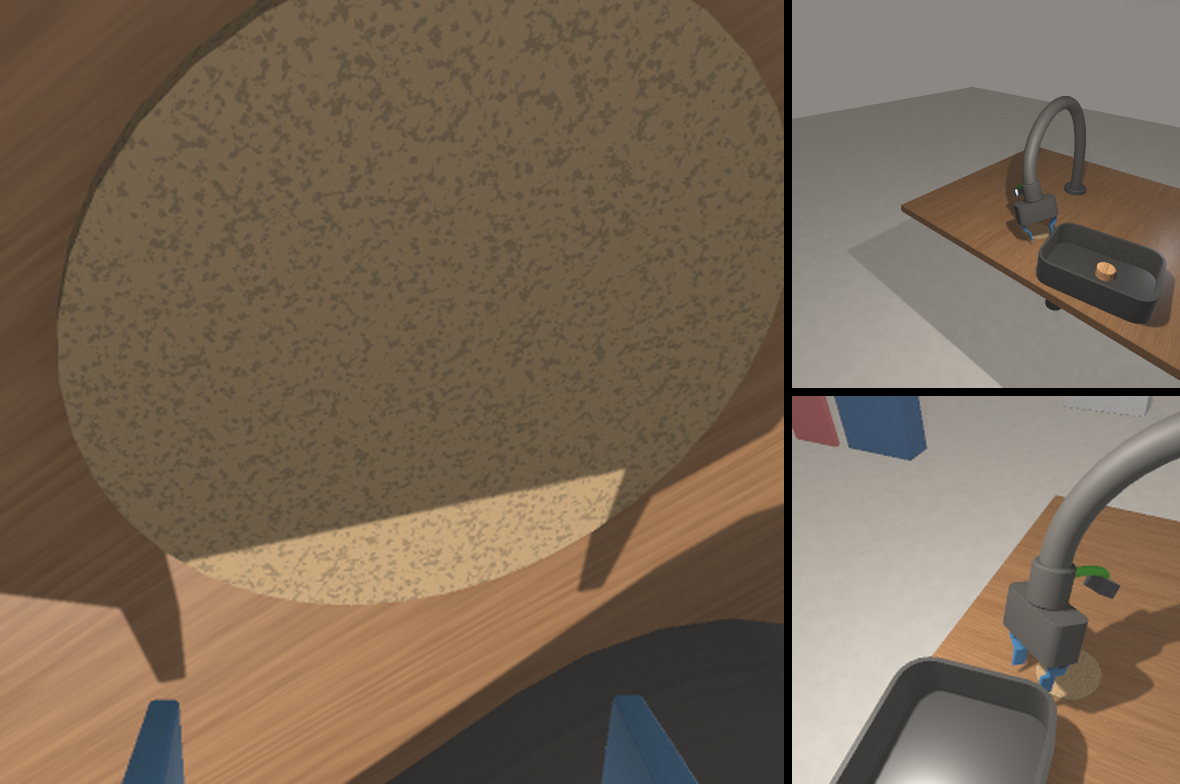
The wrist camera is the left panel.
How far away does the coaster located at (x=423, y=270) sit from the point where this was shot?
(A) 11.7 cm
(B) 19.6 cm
(A)
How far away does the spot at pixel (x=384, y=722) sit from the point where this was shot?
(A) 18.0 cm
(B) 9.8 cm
(A)
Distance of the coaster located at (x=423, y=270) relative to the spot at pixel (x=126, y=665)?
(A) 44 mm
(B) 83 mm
(B)
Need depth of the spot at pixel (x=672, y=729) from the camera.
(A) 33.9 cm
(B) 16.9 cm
(B)
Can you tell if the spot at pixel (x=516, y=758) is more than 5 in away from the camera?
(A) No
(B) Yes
(B)
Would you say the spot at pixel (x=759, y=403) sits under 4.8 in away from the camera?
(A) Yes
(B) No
(B)
